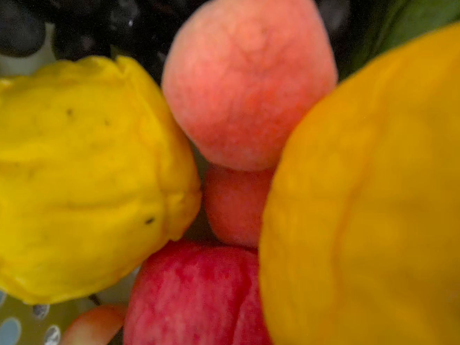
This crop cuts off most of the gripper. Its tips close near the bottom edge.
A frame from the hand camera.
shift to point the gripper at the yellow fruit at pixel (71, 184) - left by 32 millimetres / up by 66 millimetres
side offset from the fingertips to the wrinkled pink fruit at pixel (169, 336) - left by 12 millimetres
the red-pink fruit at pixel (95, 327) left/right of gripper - left
